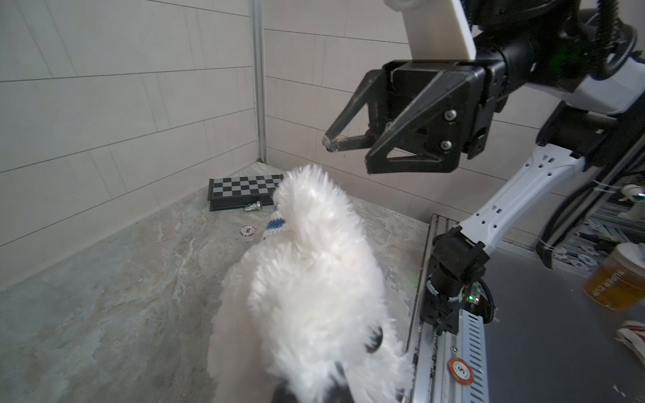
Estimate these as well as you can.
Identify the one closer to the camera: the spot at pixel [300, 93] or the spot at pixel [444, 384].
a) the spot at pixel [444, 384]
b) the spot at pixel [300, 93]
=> a) the spot at pixel [444, 384]
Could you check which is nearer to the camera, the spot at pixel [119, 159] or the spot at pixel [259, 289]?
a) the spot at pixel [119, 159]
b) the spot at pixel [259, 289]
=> b) the spot at pixel [259, 289]
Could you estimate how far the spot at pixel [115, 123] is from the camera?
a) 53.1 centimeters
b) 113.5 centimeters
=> a) 53.1 centimeters
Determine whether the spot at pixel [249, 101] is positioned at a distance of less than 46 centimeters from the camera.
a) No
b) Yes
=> a) No
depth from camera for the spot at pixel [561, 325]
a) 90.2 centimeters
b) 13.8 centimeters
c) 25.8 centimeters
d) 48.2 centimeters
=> d) 48.2 centimeters
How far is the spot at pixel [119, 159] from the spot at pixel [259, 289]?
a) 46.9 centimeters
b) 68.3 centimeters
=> b) 68.3 centimeters
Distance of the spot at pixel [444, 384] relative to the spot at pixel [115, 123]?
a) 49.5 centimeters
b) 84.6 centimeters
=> b) 84.6 centimeters
